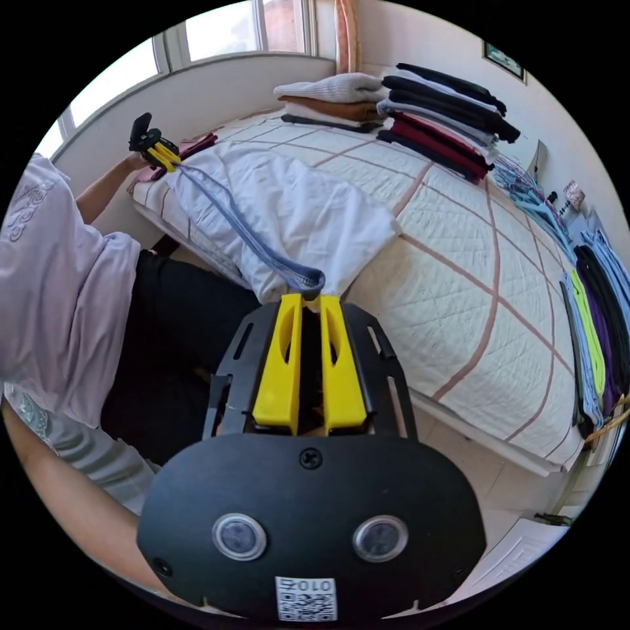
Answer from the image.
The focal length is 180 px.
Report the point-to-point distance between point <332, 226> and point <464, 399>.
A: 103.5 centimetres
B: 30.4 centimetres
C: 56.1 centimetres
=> B
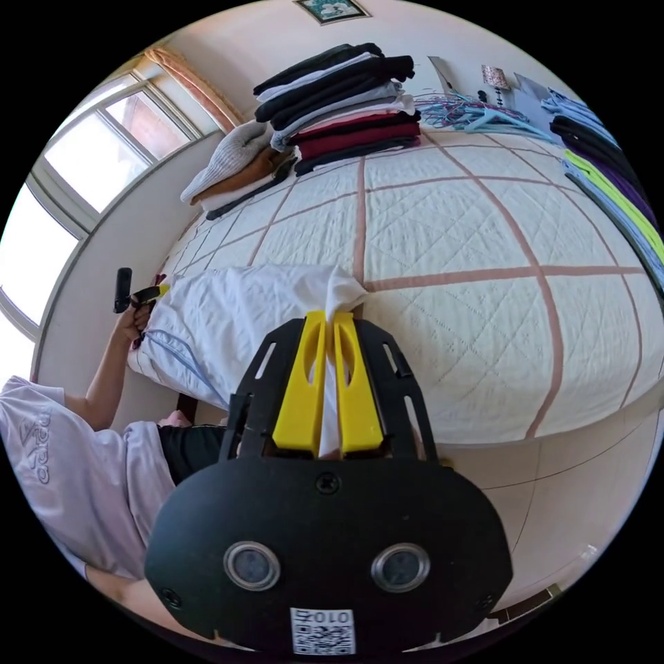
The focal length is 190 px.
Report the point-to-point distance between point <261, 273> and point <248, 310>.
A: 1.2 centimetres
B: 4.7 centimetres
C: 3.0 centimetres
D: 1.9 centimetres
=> B
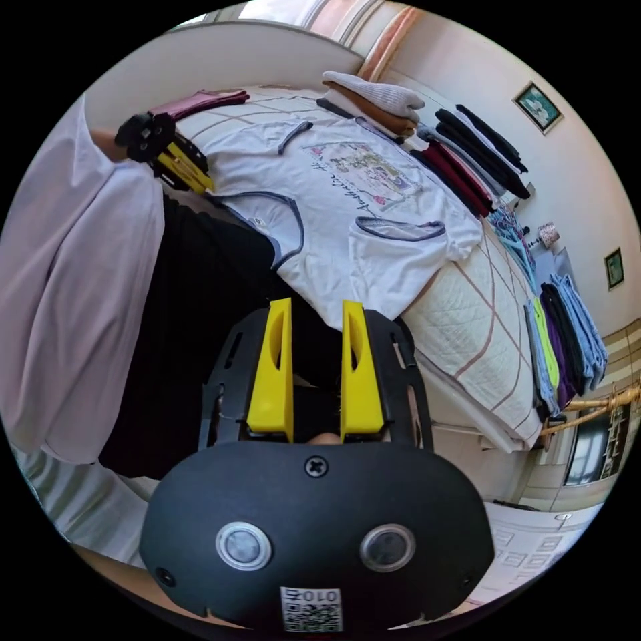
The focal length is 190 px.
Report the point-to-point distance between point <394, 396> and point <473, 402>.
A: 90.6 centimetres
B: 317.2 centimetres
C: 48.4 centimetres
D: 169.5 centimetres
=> C
